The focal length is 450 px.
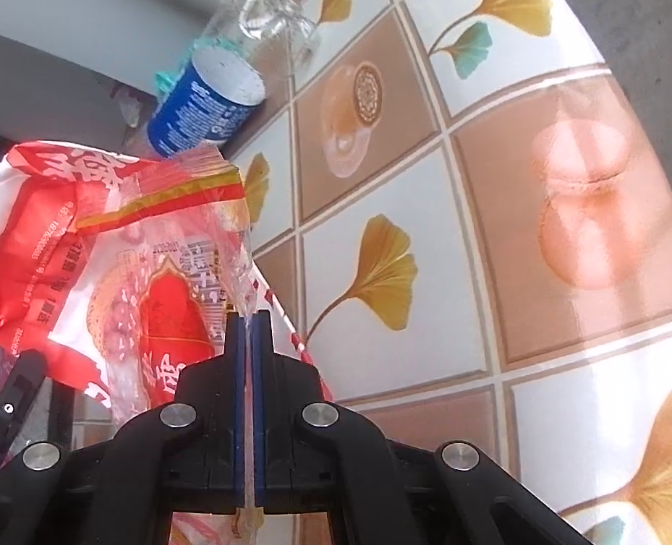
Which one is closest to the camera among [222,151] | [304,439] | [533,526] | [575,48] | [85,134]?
[533,526]

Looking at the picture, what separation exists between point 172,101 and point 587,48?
0.26m

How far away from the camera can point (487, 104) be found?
164 mm

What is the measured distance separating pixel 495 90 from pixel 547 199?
53mm

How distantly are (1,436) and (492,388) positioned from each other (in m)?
0.23

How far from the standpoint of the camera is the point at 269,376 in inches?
3.83

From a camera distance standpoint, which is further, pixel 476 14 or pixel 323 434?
pixel 476 14

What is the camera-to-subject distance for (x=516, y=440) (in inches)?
4.97

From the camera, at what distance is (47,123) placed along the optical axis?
5.961 ft

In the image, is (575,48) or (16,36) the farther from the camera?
(16,36)

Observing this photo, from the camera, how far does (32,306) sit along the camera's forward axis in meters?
0.20

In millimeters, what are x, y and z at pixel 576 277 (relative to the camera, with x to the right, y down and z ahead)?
(78, 4, 128)

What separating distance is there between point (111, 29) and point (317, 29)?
0.79 metres

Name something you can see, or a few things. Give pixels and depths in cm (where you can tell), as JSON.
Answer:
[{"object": "clear wrapper", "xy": [170, 249]}, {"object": "counter", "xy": [495, 177], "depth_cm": 15.6}]

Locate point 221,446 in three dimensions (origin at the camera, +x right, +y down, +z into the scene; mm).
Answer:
(-21, 34, 79)

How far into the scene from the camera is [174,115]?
0.28 metres

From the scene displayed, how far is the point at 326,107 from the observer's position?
0.804 ft

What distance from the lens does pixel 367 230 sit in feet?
0.66
